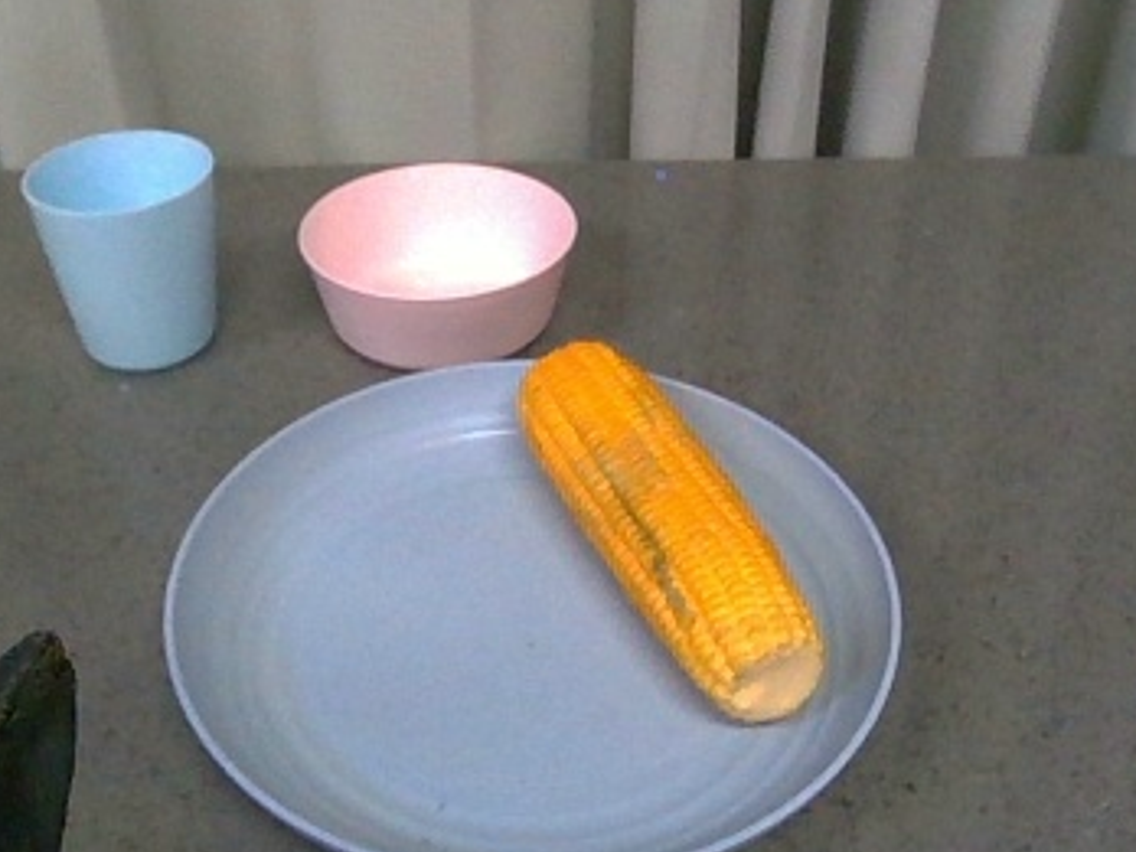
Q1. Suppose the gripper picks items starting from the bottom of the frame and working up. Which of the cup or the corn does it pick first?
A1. The corn.

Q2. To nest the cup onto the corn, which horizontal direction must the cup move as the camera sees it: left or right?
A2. Right.

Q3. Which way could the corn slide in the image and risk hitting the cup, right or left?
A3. Left.

